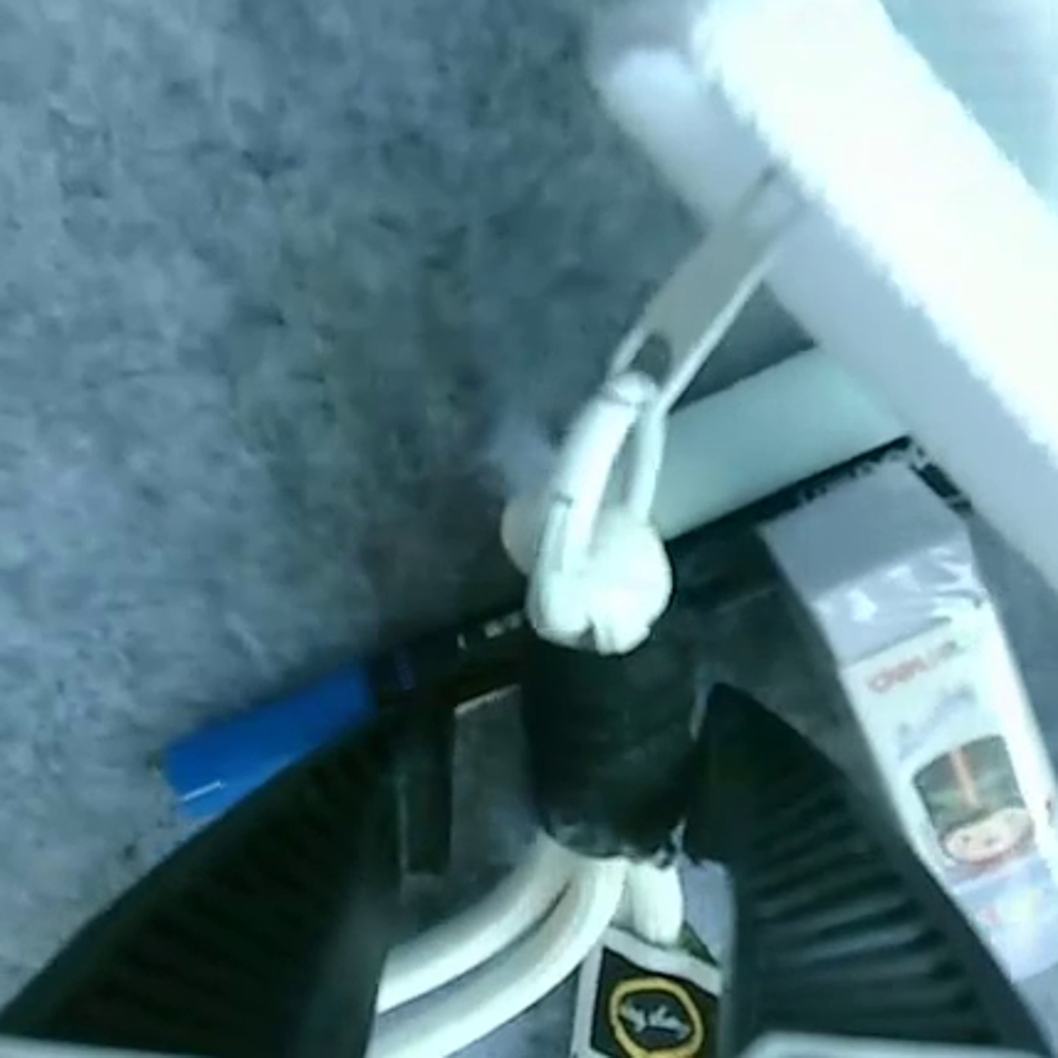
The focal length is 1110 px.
> To grasp the small wrapped packet, what opening width is needed in centimetres?
approx. 1.6 centimetres
> From this vantage point, how far off is the white barrel in centimetres?
approx. 11.1 centimetres
> For this image, determine the depth of the grey felt. Give it in centimetres.
approx. 11.5 centimetres
